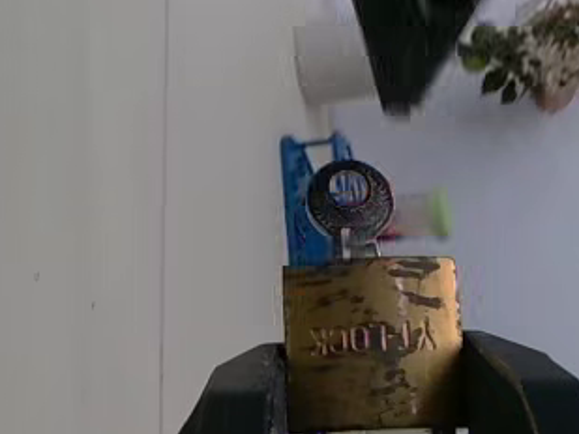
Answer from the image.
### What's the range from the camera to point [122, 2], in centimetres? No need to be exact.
28 cm, roughly.

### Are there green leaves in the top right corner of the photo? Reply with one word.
Yes

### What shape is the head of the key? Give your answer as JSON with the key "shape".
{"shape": "round"}

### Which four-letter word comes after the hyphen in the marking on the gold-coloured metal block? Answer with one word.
LOCK

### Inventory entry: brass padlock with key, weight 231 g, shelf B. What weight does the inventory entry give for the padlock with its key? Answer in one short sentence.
The entry gives a weight of 231 g.

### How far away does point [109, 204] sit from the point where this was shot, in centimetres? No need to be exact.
I'd say 25 cm.

